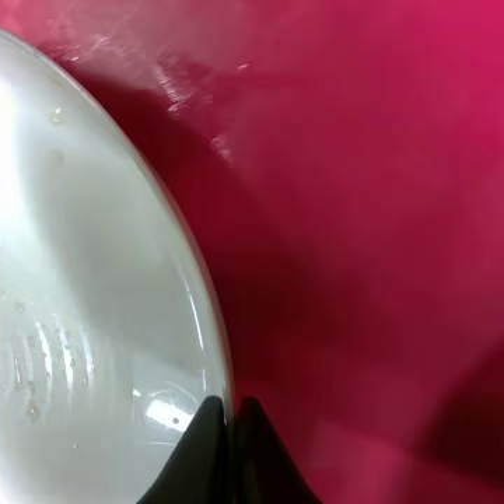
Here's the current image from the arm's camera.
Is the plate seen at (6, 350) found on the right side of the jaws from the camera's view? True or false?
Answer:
False.
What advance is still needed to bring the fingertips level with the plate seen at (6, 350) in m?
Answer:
The axial distance from the jaws to the plate seen at (6, 350) is 0.034 m.
